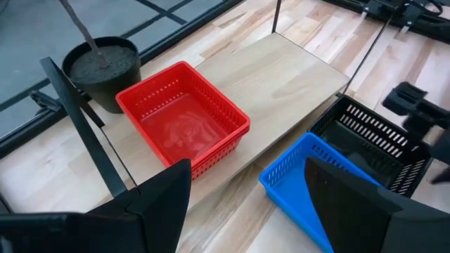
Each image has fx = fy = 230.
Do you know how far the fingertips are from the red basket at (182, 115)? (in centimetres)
26.3 centimeters
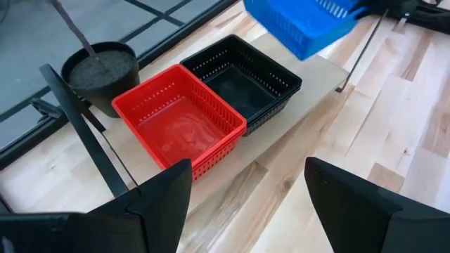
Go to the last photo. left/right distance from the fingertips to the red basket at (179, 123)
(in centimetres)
left by 8.6 centimeters
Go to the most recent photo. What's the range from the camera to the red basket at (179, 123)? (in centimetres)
35.3 centimeters
